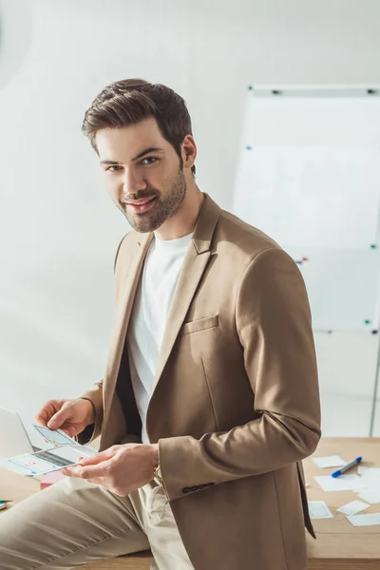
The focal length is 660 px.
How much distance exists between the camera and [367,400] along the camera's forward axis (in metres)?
3.50

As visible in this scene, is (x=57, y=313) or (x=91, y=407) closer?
(x=91, y=407)

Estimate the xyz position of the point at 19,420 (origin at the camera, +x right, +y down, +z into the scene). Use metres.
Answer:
(-0.54, 0.43, 2.10)

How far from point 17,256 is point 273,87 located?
157 centimetres

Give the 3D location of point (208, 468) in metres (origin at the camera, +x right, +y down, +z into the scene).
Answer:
(0.03, 0.34, 1.24)

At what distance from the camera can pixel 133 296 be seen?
1560mm

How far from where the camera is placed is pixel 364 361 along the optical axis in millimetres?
3445

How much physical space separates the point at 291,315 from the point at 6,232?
2567mm

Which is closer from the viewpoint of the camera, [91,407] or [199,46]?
[91,407]

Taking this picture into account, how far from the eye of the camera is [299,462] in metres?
1.46

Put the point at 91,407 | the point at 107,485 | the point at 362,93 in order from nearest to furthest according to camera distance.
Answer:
the point at 107,485 < the point at 91,407 < the point at 362,93

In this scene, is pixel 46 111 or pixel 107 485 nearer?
pixel 107 485

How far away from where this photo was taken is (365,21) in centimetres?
325

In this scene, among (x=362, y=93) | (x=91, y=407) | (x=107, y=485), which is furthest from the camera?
(x=362, y=93)

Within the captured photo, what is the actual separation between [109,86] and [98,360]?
2.27m

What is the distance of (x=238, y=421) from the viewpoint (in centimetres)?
133

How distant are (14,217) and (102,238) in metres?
0.48

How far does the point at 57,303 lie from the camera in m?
3.52

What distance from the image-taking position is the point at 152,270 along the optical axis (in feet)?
5.16

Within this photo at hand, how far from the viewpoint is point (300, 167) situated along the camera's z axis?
313 centimetres

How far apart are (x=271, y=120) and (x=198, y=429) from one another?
2142mm

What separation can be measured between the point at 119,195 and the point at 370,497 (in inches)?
44.6

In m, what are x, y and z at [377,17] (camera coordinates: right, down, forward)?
(0.92, -1.31, 3.25)
